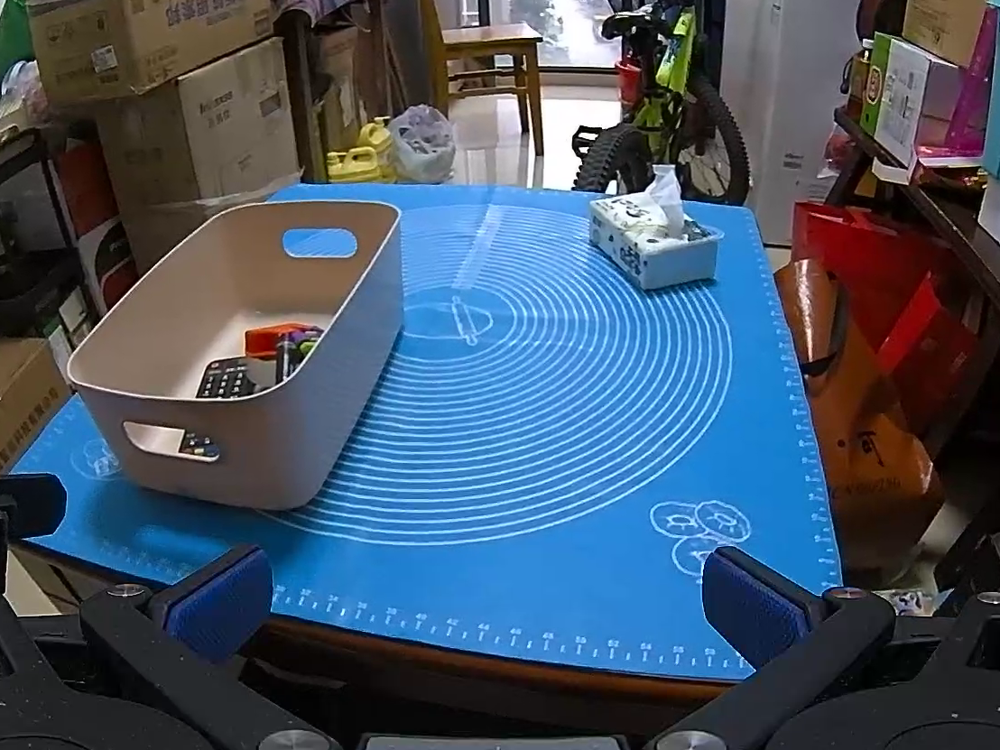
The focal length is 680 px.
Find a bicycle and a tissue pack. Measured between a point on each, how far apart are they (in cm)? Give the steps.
Bicycle: at (679, 119), depth ≈ 124.5 cm
Tissue pack: at (628, 229), depth ≈ 69.3 cm
Difference in the image plane ≈ 44.4 cm
Depth difference = 124.5 − 69.3 = 55.2 cm
Straight-line distance = √(difference in the image plane² + depth difference²) = √(44.4² + 55.2²) = 70.8 cm
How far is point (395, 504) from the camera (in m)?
0.479
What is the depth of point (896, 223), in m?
1.191
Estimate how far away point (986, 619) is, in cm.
7.2
